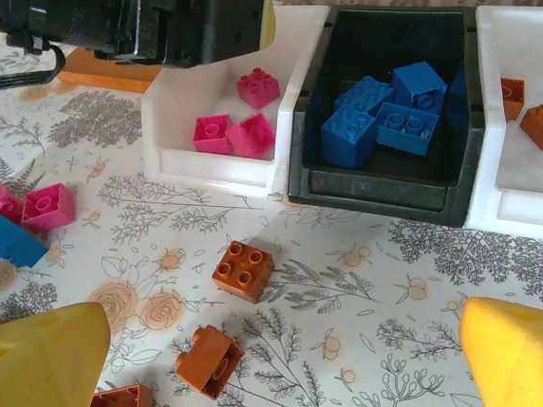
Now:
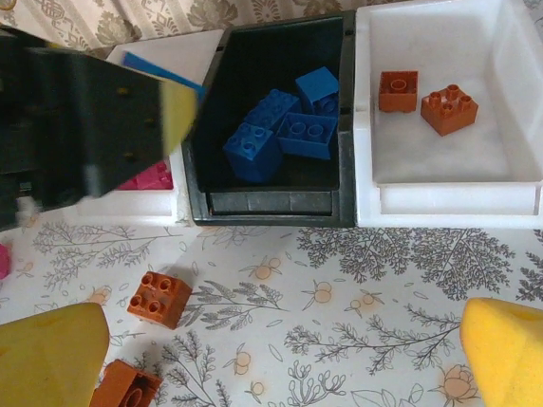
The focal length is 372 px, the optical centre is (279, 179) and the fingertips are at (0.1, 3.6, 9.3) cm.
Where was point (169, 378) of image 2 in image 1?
[252, 352]
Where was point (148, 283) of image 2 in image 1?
[237, 252]
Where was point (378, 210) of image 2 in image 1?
[494, 214]
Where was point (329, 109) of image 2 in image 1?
[425, 105]
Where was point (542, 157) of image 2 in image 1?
out of view
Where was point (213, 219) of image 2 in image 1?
[310, 197]
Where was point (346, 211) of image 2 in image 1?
[459, 209]
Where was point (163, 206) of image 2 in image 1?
[257, 176]
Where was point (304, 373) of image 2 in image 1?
[398, 367]
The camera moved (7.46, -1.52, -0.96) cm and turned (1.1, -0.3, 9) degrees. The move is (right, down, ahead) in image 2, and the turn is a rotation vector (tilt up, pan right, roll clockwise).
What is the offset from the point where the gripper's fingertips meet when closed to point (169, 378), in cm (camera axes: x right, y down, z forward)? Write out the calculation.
In image 1: (252, 352)
Lens distortion: small
With the camera's turn undone = (252, 352) rotated by (-1.1, 0.3, -9) degrees = (282, 363)
Shift in x = 282 - 169 = 113 px
Pixels from centre = 282 - 279 = 3 px
Depth = (focal length * move right - pixels from centre * move ahead) / shift = (372 * 7.46 - 3 * (-0.96)) / 113 = (2775.12 - (-2.88)) / 113 = 2778 / 113 = 24.6 cm
Right of the camera: about -7.4 cm
Down from the camera: about 13.3 cm
From the fingertips = (right, down, depth) - fingertips = (-7.4, 13.3, 24.6) - (0.1, 3.6, 9.3) = (-7.5, 9.7, 15.3) cm
Would the fingertips close on that exact spot? no
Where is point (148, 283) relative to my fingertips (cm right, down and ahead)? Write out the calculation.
In image 1: (237, 252)
Lens distortion: small
With the camera's turn undone = (237, 252) rotated by (-1.1, 0.3, -9) degrees = (251, 265)
Shift in x = 251 - 148 = 103 px
Pixels from centre = 251 - 279 = -28 px
Depth = (focal length * move right - pixels from centre * move ahead) / shift = (372 * 7.46 - (-28) * (-0.96)) / 103 = (2775.12 - 26.88) / 103 = 2748.24 / 103 = 26.7 cm
Right of the camera = (x - centre x) * depth / focal length = (148 - 279) * 26.7 / 372 = -9.4 cm
Down from the camera = (y - centre y) * depth / focal length = (283 - 179) * 26.7 / 372 = 7.5 cm
From the fingertips = (right, down, depth) - fingertips = (-9.4, 7.5, 26.7) - (0.1, 3.6, 9.3) = (-9.5, 3.9, 17.4) cm
Would the fingertips close on that exact spot? no
